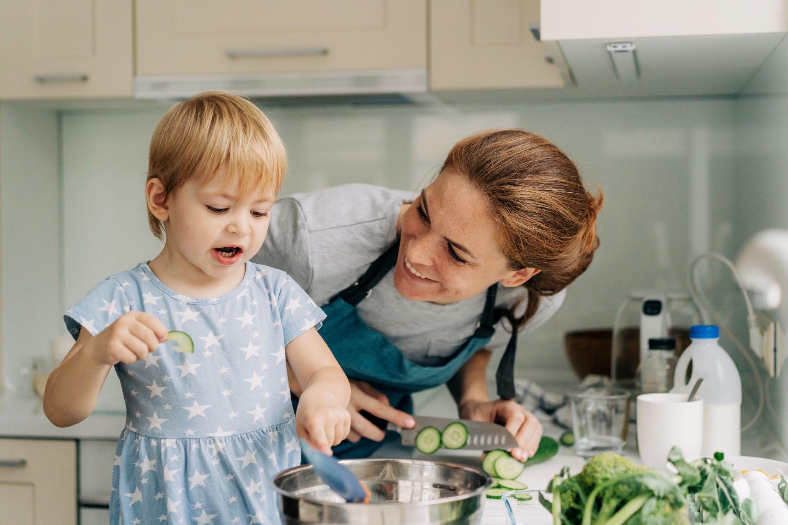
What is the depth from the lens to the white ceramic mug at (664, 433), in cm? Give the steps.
Edge pixels: (663, 392), (663, 470)
True size across the line of sight ≈ 12.1 cm
Apparent size = 470 - 392 = 78 px
Focal length ≈ 720 px
Depth = focal length × true size / apparent size = 720 × 12.1 / 78 = 111.7 cm
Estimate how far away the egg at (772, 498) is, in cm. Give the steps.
Edge pixels: (751, 491), (787, 508)
True size across the line of sight ≈ 4.4 cm
Apparent size = √((787 - 751)² + (508 - 491)²) = 40 px
Depth = focal length × true size / apparent size = 720 × 4.4 / 40 = 79.2 cm
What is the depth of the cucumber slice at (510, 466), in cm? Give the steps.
Edge pixels: (494, 466), (524, 466)
True size across the line of sight ≈ 4.7 cm
Apparent size = 524 - 494 = 30 px
Depth = focal length × true size / apparent size = 720 × 4.7 / 30 = 112.8 cm
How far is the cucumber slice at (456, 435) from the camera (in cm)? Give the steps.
Edge pixels: (454, 421), (454, 449)
True size across the line of sight ≈ 4.6 cm
Apparent size = 449 - 421 = 28 px
Depth = focal length × true size / apparent size = 720 × 4.6 / 28 = 118.3 cm
